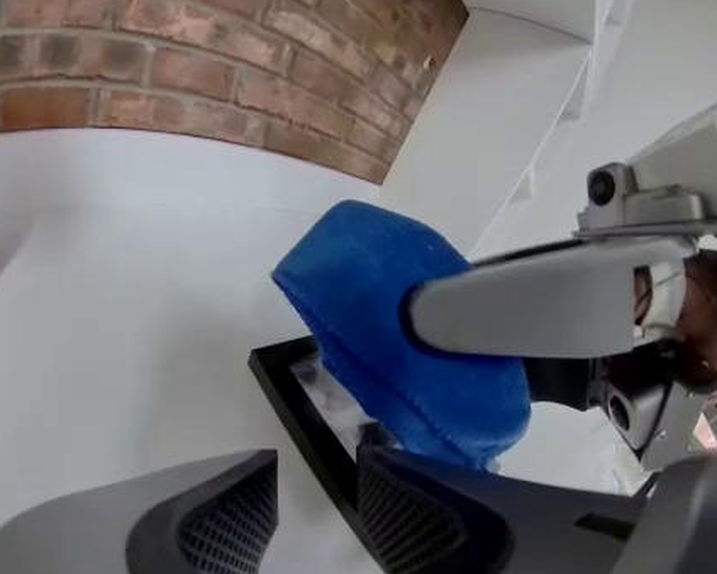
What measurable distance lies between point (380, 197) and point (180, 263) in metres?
0.44

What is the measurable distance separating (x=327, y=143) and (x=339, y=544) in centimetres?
55.3

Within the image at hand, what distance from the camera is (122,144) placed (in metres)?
0.18

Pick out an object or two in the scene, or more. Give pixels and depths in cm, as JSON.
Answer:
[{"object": "folded blue cloth", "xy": [404, 329], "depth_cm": 9.4}]

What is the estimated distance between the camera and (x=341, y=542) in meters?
0.09

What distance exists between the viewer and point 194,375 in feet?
0.37

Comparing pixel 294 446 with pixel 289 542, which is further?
pixel 294 446

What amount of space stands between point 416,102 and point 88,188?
0.65 metres

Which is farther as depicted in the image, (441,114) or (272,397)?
(441,114)

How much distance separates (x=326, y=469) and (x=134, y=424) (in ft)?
0.30

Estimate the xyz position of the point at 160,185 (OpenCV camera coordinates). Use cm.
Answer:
(-21.7, -12.3, 23.1)

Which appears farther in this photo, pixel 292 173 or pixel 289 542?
pixel 292 173

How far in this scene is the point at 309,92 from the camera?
37.1cm

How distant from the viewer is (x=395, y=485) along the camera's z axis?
0.07m

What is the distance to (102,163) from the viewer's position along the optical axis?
6.67 inches

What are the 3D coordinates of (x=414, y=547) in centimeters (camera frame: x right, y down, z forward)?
(2.1, 7.9, 5.6)

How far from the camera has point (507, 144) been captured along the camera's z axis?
386 millimetres

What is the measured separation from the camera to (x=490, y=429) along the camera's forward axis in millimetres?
92
